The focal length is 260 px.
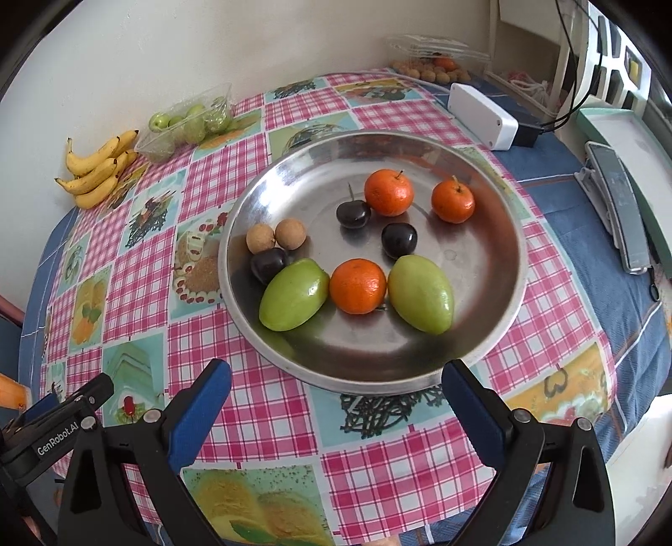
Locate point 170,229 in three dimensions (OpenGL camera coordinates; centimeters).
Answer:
(-19.8, 7.2, -25.9)

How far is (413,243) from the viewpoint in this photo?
0.182m

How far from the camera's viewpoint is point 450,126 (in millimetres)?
266

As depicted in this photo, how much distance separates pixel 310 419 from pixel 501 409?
12.6 centimetres

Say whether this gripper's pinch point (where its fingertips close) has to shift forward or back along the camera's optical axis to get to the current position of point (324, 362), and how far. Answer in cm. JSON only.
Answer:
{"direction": "forward", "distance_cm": 2.9}

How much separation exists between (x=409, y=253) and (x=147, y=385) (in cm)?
25.9

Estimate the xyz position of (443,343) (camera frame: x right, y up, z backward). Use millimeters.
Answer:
(72, -37, -158)

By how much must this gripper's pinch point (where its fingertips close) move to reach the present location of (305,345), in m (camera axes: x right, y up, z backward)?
(-0.021, -0.002, -0.043)

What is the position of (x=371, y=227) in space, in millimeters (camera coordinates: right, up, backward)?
(32, 53, -214)

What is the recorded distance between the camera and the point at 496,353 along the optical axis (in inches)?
6.07

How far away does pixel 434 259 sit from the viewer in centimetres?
19.3

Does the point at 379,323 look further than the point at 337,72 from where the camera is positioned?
No

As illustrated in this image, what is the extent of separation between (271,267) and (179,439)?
142mm

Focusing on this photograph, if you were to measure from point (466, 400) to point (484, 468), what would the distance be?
0.333 feet

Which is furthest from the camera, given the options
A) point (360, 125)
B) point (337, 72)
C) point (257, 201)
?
point (337, 72)

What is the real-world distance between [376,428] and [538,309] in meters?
0.156

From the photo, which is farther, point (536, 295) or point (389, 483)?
point (536, 295)

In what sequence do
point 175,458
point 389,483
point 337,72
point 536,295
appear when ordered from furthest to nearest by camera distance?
point 337,72 → point 536,295 → point 389,483 → point 175,458

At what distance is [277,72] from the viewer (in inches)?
14.38

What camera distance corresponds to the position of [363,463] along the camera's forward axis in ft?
0.451

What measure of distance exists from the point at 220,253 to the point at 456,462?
22.7 centimetres

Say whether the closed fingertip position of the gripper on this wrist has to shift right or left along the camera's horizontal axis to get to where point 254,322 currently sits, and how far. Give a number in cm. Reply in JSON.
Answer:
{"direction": "left", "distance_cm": 5.4}

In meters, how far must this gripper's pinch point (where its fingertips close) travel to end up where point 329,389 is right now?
0.020

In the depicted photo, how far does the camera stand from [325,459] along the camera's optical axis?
14.2 centimetres

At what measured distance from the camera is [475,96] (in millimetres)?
223

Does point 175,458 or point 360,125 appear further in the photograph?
point 360,125

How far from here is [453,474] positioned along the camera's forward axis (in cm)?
12.2
